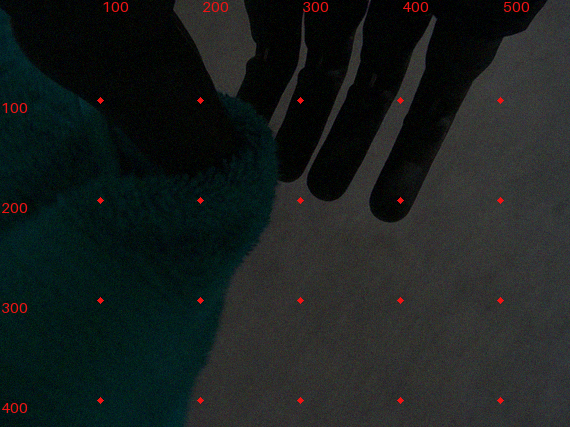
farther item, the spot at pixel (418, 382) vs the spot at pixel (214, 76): The spot at pixel (214, 76)
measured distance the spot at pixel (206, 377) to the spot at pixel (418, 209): 17.2 inches
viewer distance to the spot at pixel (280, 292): 22.1 inches
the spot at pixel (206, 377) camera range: 20.7 inches
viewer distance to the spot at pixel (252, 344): 21.3 inches
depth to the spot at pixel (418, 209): 23.7 inches
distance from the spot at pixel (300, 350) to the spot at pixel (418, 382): 7.4 inches
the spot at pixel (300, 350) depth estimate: 21.3 inches
